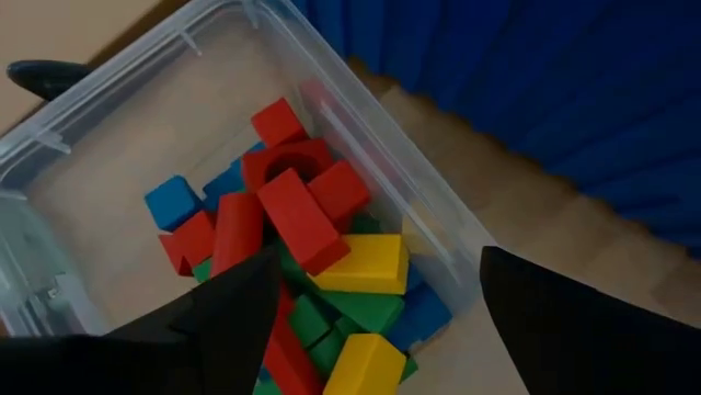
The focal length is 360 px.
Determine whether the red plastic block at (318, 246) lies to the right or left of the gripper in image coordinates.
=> left
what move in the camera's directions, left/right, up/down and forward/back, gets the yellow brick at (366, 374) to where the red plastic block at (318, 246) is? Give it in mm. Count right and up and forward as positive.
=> (-28, 73, 7)
